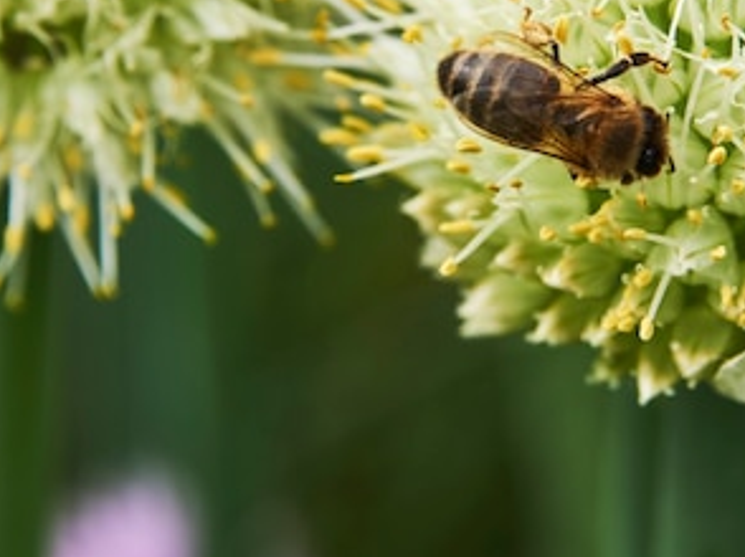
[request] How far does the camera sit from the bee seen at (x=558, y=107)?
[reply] 17 centimetres
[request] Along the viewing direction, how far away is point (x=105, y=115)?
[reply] 19 centimetres
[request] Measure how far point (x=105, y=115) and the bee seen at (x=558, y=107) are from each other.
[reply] 3 centimetres
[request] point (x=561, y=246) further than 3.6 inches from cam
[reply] yes
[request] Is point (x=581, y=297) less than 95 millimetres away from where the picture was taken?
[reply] no
